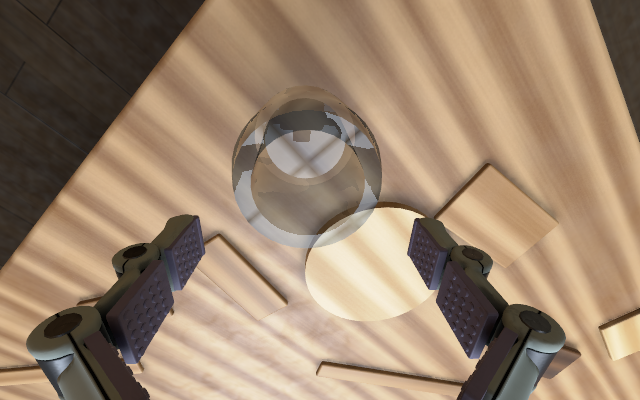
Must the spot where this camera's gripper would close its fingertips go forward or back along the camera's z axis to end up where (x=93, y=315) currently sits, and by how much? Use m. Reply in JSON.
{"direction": "back", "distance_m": 0.063}

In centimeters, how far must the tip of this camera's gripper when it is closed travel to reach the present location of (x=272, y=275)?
21.2

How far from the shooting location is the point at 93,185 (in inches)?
10.47

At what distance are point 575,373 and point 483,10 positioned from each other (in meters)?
0.60

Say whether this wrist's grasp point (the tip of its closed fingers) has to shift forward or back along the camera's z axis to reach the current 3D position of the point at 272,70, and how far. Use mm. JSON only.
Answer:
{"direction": "forward", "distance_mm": 92}

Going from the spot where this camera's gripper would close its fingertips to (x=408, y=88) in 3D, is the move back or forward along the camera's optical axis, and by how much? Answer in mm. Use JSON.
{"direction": "forward", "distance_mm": 106}

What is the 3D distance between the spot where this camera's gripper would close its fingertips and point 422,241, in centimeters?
5.5

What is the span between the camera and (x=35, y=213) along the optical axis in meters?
1.04

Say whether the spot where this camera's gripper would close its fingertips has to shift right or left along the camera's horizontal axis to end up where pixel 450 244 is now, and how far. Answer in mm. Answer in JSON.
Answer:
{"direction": "right", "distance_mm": 61}

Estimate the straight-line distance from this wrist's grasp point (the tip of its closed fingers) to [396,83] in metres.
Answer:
0.18

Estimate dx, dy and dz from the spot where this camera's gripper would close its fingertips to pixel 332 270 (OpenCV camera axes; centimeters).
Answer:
(2.0, 6.4, 17.6)

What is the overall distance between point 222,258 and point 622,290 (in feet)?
1.79

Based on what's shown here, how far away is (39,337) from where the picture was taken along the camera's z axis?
0.227 feet

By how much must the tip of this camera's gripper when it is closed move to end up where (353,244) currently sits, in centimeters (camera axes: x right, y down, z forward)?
(4.3, 3.2, 16.1)

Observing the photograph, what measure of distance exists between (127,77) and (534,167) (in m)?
1.08

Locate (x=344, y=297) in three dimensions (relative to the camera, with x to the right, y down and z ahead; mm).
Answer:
(30, 121, 335)

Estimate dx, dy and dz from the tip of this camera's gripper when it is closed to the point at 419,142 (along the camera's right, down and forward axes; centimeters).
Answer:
(10.4, -7.5, 12.9)

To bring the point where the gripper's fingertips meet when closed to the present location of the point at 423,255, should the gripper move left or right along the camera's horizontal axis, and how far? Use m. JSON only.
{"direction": "right", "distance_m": 0.054}

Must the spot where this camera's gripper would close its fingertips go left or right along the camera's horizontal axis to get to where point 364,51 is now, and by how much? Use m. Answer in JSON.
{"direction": "right", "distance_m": 0.044}

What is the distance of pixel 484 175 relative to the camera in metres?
0.28
